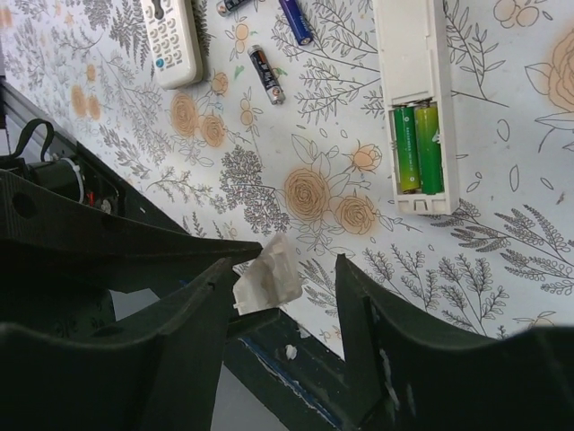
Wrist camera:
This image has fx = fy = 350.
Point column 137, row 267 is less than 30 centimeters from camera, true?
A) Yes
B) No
A
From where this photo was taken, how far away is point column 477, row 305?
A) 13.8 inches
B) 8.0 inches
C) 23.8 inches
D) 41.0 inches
B
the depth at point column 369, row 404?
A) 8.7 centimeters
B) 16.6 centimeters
A
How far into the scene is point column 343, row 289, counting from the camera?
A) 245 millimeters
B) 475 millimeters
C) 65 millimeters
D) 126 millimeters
D
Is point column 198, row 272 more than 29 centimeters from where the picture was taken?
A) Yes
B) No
B
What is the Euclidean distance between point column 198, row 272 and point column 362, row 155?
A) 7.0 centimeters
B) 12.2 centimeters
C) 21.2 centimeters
B
